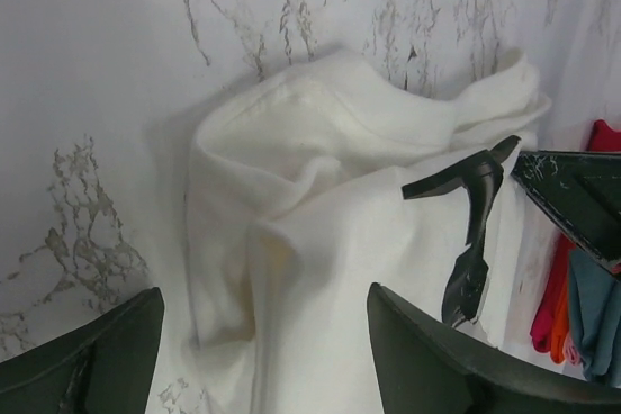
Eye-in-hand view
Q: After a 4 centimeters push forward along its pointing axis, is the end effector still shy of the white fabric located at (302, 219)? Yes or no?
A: no
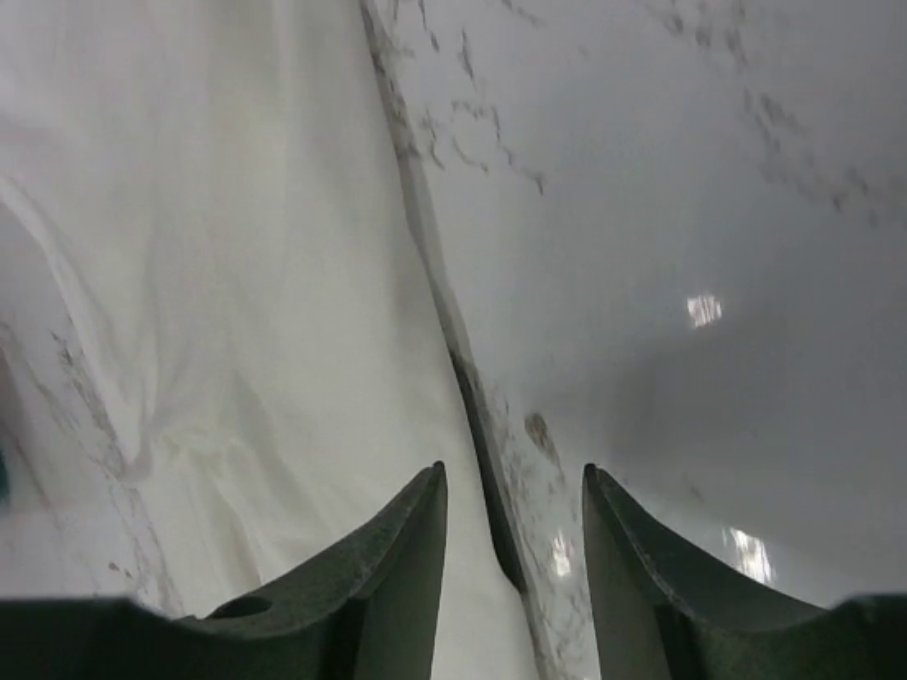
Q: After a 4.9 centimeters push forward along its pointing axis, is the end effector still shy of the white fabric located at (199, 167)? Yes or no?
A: yes
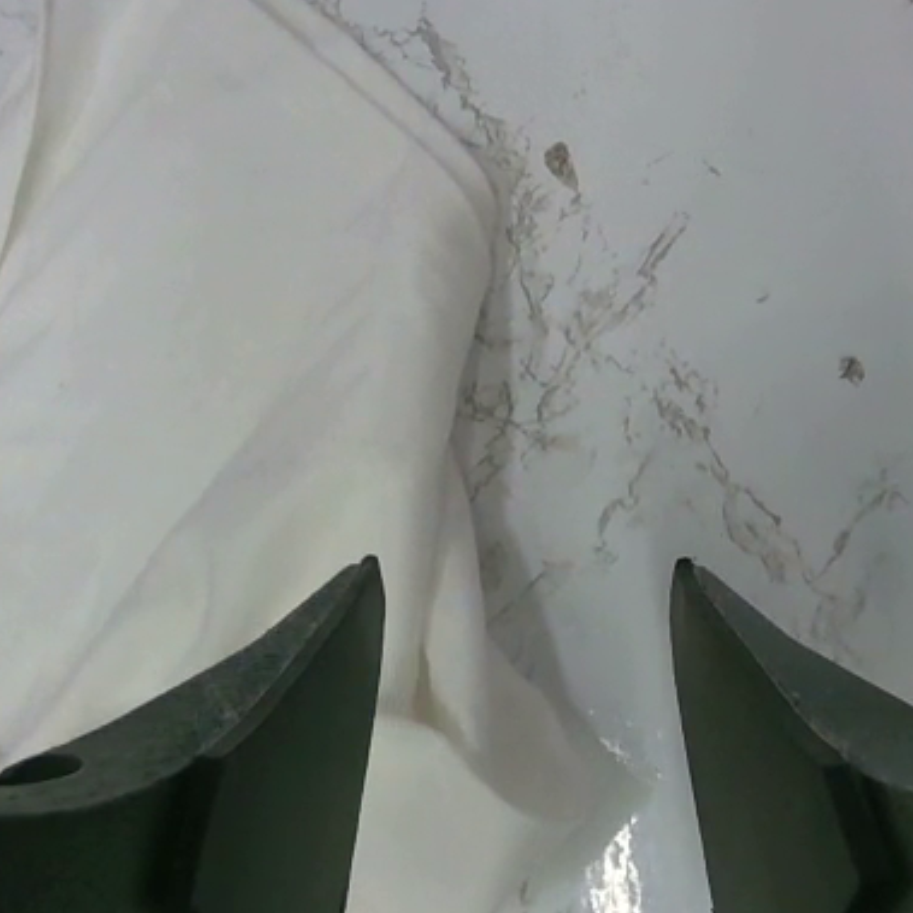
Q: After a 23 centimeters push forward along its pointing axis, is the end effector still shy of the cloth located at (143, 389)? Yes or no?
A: no
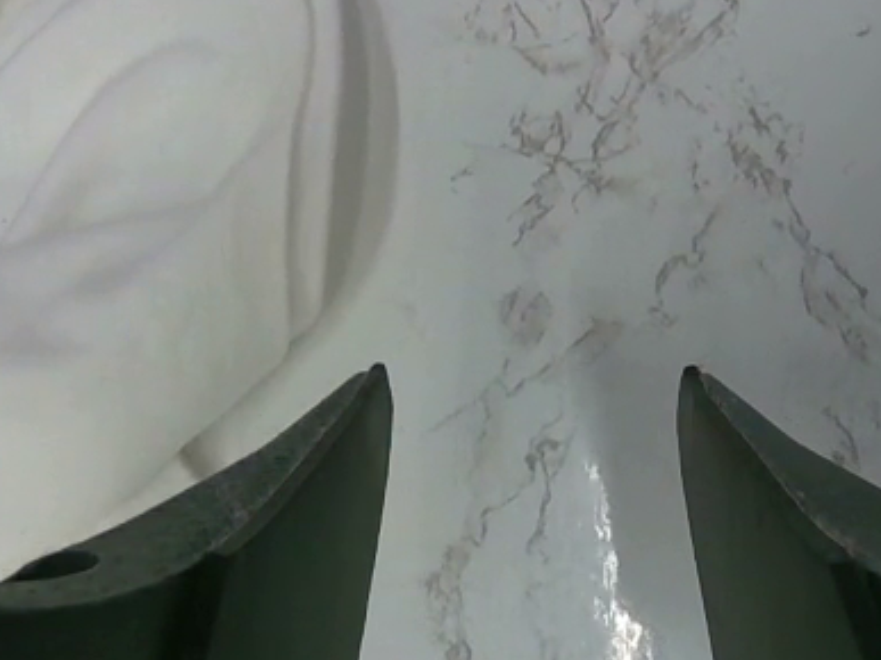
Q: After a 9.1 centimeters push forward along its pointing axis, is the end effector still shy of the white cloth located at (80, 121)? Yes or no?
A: yes
